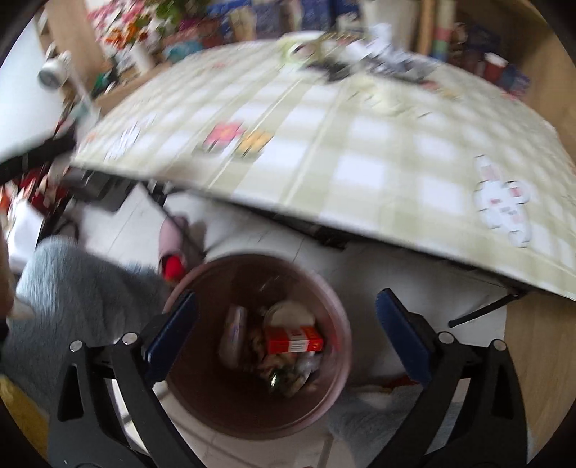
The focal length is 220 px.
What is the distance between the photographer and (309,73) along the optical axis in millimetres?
248

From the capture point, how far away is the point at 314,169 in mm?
162

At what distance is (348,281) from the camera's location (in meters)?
0.610

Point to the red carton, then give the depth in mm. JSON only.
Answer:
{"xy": [292, 340], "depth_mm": 337}

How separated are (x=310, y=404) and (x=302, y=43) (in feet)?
1.717

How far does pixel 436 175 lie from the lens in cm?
14.7

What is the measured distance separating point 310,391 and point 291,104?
0.425 meters

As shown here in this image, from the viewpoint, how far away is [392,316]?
8.9 centimetres

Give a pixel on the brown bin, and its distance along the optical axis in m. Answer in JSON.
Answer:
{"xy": [215, 406], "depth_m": 0.227}

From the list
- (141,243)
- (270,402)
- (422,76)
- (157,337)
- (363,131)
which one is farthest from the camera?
(141,243)

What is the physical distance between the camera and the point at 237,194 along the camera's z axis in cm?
15.8

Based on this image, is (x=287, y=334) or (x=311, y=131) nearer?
(x=311, y=131)

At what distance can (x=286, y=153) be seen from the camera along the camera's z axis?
174 millimetres

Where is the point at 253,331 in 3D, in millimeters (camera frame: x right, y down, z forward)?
(-66, 187, 382)

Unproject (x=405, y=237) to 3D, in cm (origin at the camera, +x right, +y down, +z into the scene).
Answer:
(7.3, 0.4, 12.5)

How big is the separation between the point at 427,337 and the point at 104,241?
121.2cm

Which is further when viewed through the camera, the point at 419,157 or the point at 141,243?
the point at 141,243

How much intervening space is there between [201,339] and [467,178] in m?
0.435

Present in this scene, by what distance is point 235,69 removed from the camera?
32.9cm
